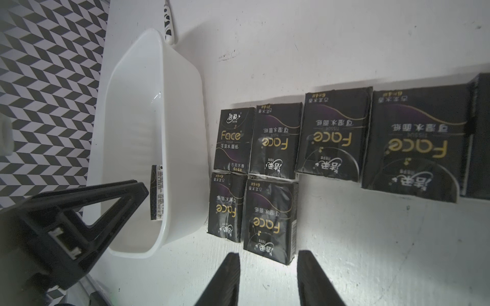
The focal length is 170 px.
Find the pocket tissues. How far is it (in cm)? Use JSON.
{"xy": [231, 140], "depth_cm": 17.0}
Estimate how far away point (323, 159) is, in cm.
12.3
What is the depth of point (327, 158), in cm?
12.2
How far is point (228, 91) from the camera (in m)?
0.205
